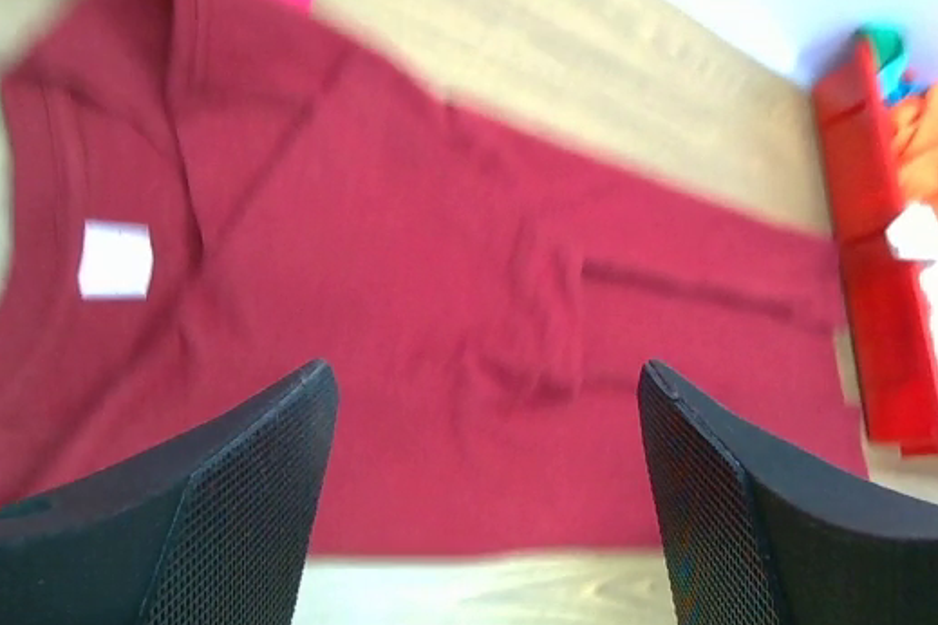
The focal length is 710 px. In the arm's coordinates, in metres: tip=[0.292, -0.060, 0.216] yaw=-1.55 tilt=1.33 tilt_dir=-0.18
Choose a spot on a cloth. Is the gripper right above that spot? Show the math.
Cloth: pixel (485, 279)
Spot straight below the gripper: (205, 474)
Error right in the image ≈ 0.140 m
Error up in the image ≈ 0.123 m
Image right, in the arm's axes = (cos(yaw), sin(yaw)) = (cos(-1.55), sin(-1.55)) = (0.021, -1.000)
Image up, in the arm's axes = (-sin(yaw), cos(yaw)) = (1.000, 0.021)
Move = error right * image right + error up * image up = 0.140 * (0.021, -1.000) + 0.123 * (1.000, 0.021) = (0.126, -0.137) m
Target = tip + move = (0.292, -0.060) + (0.126, -0.137) = (0.418, -0.197) m
Distance to move = sqrt(0.126^2 + (-0.137)^2) = 0.186 m
Lined up (within 0.02 m)? 0.186 >= 0.02, so no
